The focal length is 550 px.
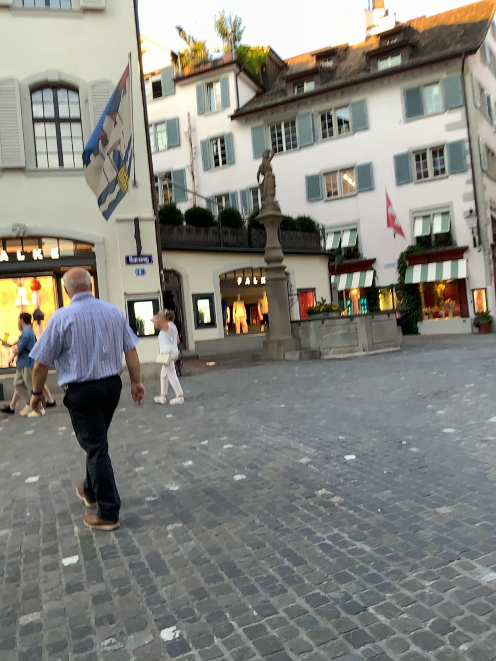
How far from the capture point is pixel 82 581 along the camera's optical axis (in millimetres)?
2857

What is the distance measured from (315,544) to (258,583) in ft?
1.56

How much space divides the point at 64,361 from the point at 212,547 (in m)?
1.47

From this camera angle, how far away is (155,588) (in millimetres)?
2717

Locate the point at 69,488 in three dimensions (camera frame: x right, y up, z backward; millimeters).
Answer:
(-1443, -1343, -4484)

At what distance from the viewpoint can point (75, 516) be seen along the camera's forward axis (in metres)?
3.84

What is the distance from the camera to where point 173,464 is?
4.80 meters

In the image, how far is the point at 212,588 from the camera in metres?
2.67

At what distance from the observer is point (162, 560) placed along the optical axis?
3008mm

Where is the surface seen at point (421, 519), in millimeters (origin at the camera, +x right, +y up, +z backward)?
(1024, -1151, -3236)

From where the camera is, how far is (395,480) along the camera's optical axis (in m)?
3.93

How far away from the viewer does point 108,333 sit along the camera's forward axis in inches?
141

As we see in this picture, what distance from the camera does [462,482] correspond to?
12.4 feet

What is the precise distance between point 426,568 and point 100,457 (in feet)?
6.69

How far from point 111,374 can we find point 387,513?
1.94 metres

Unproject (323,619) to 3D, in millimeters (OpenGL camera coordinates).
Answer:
(326, -1270, -2357)
